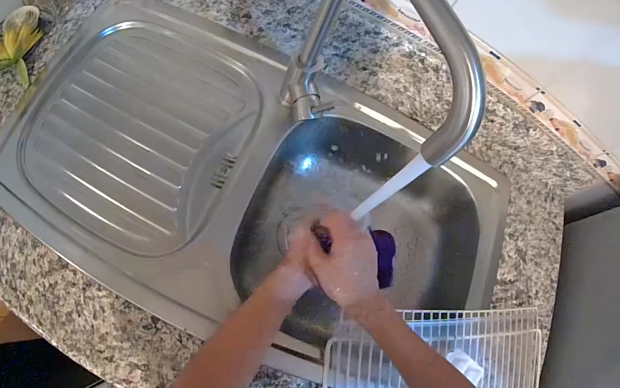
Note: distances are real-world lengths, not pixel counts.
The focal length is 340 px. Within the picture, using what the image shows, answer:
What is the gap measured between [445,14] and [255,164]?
0.342 m

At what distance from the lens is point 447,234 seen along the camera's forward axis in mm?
581

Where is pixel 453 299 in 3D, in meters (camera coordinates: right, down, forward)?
(0.252, 0.190, 0.546)

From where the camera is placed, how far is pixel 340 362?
0.397 metres

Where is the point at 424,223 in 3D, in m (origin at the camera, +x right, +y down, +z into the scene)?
(0.212, 0.055, 0.604)

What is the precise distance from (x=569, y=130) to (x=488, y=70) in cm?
19.9

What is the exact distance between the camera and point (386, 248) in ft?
1.714

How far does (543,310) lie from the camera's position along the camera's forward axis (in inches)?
19.77

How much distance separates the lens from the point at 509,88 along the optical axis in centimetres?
46.6

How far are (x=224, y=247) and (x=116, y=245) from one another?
0.491 ft

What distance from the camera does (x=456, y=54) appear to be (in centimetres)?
19.0

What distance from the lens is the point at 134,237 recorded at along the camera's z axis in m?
0.404

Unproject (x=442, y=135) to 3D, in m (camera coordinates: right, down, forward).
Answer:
(0.092, -0.041, 0.222)

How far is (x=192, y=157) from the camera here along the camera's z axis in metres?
0.468

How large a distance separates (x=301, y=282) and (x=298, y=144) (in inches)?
8.33

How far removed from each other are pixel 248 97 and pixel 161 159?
0.164 m

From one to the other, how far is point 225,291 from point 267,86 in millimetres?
311

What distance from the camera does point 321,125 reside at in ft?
1.724
